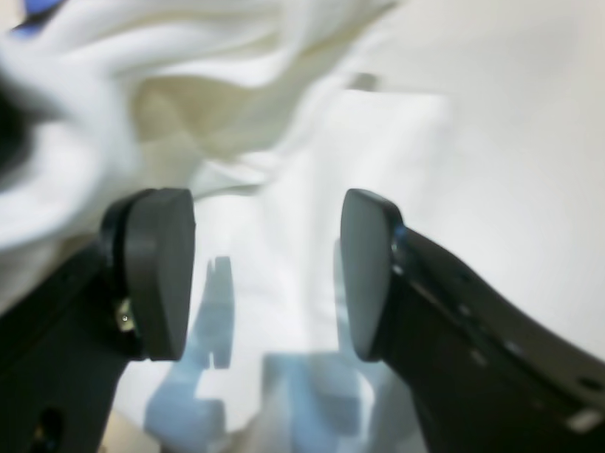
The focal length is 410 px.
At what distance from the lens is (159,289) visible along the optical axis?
81 millimetres

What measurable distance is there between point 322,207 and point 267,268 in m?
0.035

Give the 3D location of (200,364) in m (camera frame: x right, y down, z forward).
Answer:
(-0.043, 0.057, 0.165)

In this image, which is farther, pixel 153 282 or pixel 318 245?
pixel 318 245

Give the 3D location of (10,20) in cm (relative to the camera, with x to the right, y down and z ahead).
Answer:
(-17.0, -12.0, 23.1)

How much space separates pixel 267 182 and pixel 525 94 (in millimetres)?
109

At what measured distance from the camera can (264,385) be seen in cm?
15.8

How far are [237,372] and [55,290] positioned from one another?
10.3 centimetres

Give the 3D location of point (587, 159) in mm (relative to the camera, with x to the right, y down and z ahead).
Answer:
(106, -25, 155)

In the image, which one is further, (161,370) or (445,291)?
(161,370)

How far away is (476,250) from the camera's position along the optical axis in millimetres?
157

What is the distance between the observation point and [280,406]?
0.155 meters

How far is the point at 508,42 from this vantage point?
170 mm

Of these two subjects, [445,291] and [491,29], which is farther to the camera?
[491,29]

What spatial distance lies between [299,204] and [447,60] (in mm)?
86

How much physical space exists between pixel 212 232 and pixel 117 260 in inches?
3.72

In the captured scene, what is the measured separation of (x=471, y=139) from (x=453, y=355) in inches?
4.78

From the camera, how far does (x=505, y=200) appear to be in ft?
0.518

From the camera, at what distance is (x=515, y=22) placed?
171mm

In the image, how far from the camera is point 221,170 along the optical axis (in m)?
0.173

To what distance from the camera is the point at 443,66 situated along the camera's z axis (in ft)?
0.569
